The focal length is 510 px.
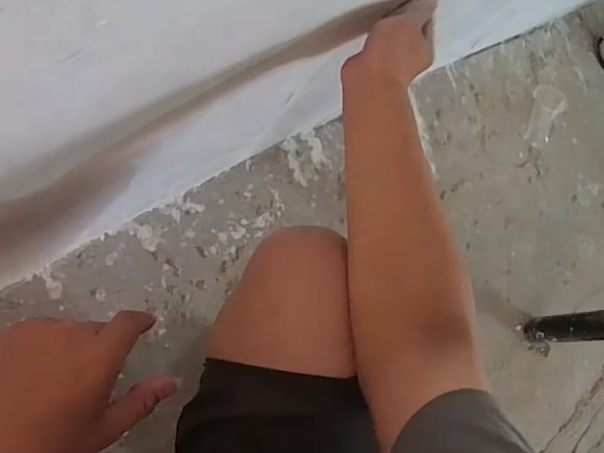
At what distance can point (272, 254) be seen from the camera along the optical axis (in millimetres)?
405

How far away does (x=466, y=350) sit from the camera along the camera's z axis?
0.341 m

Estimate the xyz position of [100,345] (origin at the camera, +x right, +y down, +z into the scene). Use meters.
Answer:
(-0.112, 0.066, 0.263)

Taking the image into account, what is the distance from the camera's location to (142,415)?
28.4cm

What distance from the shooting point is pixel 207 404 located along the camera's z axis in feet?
1.417

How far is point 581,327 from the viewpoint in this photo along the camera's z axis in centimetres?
85.0

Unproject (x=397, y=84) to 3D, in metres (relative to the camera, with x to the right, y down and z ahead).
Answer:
(0.082, -0.118, 0.410)

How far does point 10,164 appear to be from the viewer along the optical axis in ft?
0.983

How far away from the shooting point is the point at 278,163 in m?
0.861

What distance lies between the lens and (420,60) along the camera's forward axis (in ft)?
1.447

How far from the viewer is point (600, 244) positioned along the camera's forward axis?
1.187 m
